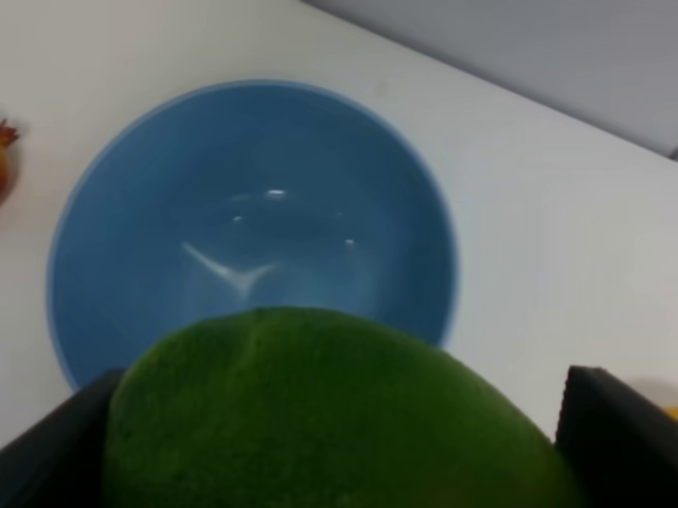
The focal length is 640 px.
If you measured straight from the surface at (x=475, y=104) to the empty bowl @ (x=249, y=227) with a ruler, what would you get? Use a full sentence.
Measured point to point, the surface at (x=475, y=104) and the empty bowl @ (x=249, y=227) are 16.7 cm apart.
How far does the surface at (x=245, y=201) lie from the point of view of this shot? Use a full sentence.
Measured from the camera, the surface at (x=245, y=201) is 39.6 cm away.
Quick one: depth of the surface at (x=637, y=213)? Use a full sentence.
Measured from the camera, the surface at (x=637, y=213) is 39.4 cm away.
What's the z-distance of the surface at (x=126, y=36) from the camera? Use a full sentence.
The distance from the camera to the surface at (x=126, y=36) comes out to 45.5 cm.
